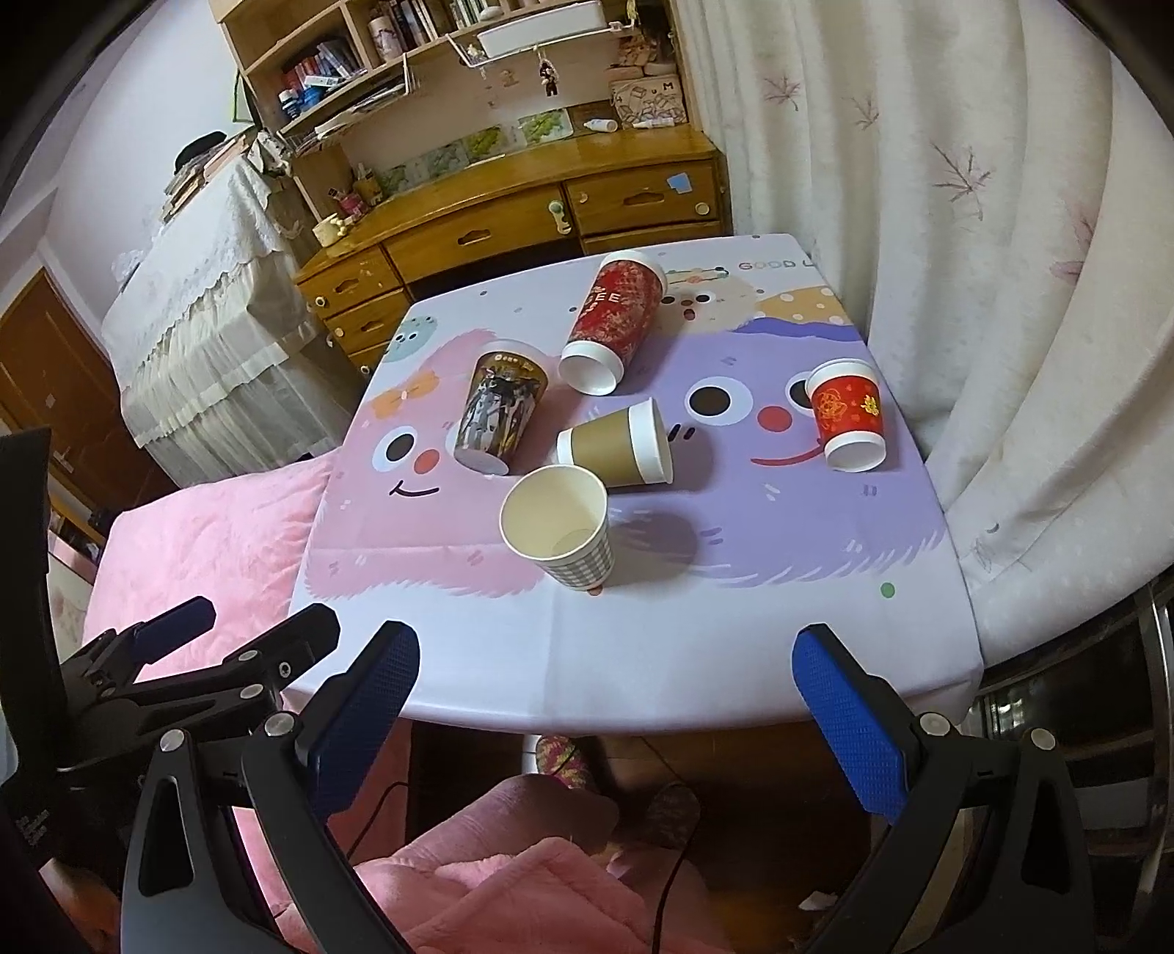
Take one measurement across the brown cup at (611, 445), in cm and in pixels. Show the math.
Actual size ≈ 6.1 cm
Opposite edges: (601, 416), (627, 487)
Size in pixels = √((627 − 601)² + (487 − 416)²) = 76 px
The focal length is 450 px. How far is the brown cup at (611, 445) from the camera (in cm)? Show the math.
Distance from the camera = focal length × actual size ÷ size in pixels = 450 × 6.1 ÷ 76 = 36.1 cm
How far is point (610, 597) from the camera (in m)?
0.350
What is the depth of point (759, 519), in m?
0.355
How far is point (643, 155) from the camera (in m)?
0.783
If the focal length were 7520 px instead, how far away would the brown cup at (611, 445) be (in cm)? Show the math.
Distance from the camera = focal length × actual size ÷ size in pixels = 7520 × 6.1 ÷ 76 = 603.6 cm
